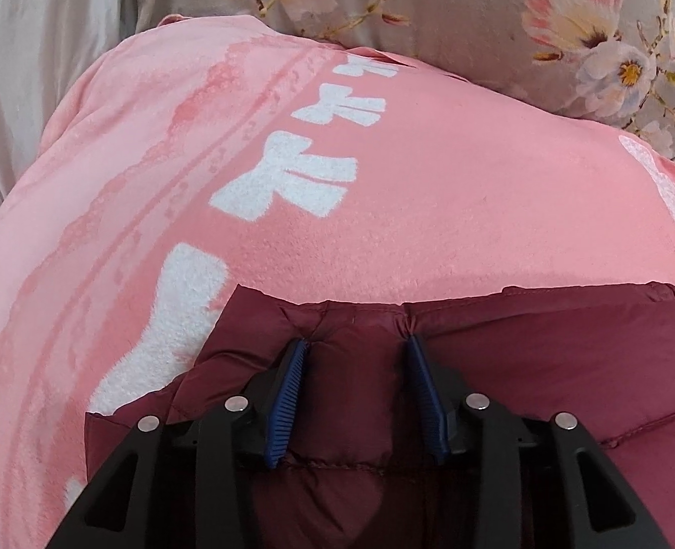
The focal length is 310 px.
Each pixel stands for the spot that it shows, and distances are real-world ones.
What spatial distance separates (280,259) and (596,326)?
17.9 centimetres

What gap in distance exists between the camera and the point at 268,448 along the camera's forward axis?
0.210ft

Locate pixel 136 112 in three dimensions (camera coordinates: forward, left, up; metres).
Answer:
(0.263, 0.238, 0.184)

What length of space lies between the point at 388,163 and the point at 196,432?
0.780 feet

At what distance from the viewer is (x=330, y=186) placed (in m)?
0.218

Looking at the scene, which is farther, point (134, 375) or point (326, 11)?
point (326, 11)

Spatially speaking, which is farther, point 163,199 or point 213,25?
point 213,25

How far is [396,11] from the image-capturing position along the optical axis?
350 millimetres

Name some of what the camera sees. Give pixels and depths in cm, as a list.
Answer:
- quilted maroon padded garment [556,366]: 10.7 cm

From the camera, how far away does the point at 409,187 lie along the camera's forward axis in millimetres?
228

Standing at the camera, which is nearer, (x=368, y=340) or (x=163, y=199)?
(x=368, y=340)

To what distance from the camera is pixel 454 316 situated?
12.7cm

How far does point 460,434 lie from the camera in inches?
2.57

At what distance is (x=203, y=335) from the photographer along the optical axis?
0.138 m

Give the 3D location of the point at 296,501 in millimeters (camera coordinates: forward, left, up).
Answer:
(81, 15, -75)

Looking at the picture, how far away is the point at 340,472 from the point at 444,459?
0.144ft

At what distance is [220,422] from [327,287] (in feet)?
0.340

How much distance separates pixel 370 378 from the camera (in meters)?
0.110
